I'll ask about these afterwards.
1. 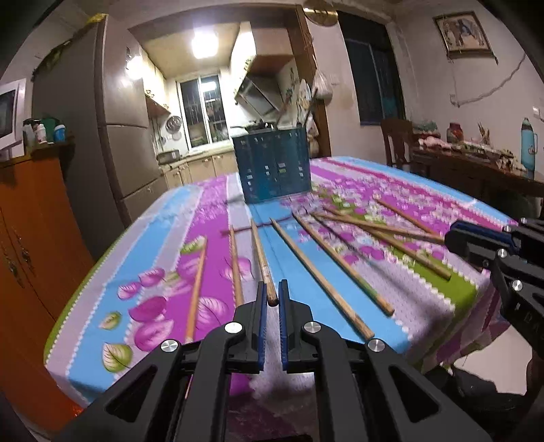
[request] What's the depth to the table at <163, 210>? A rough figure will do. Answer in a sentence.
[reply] The camera's distance to the table at <163, 210> comes out to 503 mm.
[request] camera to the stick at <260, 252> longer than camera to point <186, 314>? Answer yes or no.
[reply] yes
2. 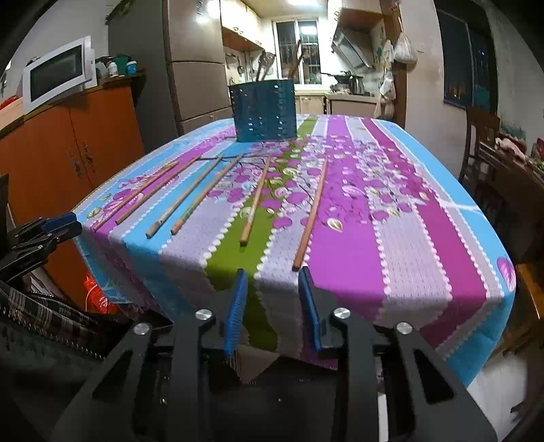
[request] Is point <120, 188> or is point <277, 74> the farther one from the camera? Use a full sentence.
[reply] Comparing how far point <120, 188> and point <277, 74> are from the camera, the farther is point <277, 74>.
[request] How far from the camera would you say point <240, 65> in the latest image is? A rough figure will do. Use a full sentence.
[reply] The camera sees point <240, 65> in the latest image at a depth of 2588 mm.
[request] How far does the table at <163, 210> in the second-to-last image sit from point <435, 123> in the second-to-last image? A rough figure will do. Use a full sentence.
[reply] distance from point <435, 123> in the second-to-last image to the table at <163, 210> in the second-to-last image is roughly 2431 mm
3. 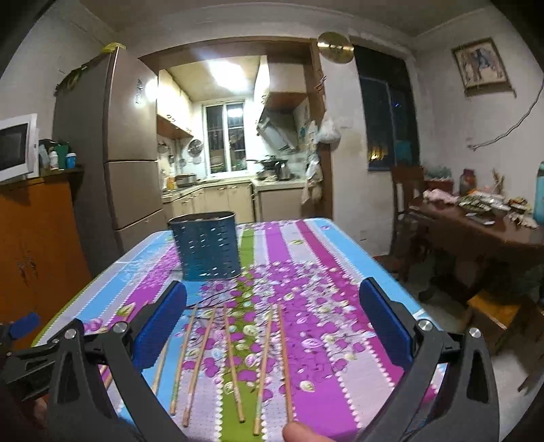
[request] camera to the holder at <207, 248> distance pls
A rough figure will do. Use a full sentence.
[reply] By my estimate, the holder at <207, 248> is 429 mm from the camera.
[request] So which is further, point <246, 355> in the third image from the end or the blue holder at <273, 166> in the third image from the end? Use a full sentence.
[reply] For point <246, 355> in the third image from the end versus the blue holder at <273, 166> in the third image from the end, the deeper object is the blue holder at <273, 166> in the third image from the end.
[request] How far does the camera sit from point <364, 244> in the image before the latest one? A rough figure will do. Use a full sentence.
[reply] The z-distance from the camera to point <364, 244> in the image before the latest one is 169 mm.
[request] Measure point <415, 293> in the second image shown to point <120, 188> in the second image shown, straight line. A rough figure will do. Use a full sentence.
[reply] The vector from point <415, 293> in the second image shown to point <120, 188> in the second image shown has a length of 495 mm.
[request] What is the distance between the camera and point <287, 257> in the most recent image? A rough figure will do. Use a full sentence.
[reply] The photo places point <287, 257> in the most recent image at a depth of 543 mm.
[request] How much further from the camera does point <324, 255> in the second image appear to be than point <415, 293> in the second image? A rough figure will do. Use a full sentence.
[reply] Seen from the camera, point <324, 255> in the second image lies further off than point <415, 293> in the second image by about 43 mm.
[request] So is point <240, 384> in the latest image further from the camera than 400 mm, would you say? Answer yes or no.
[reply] no
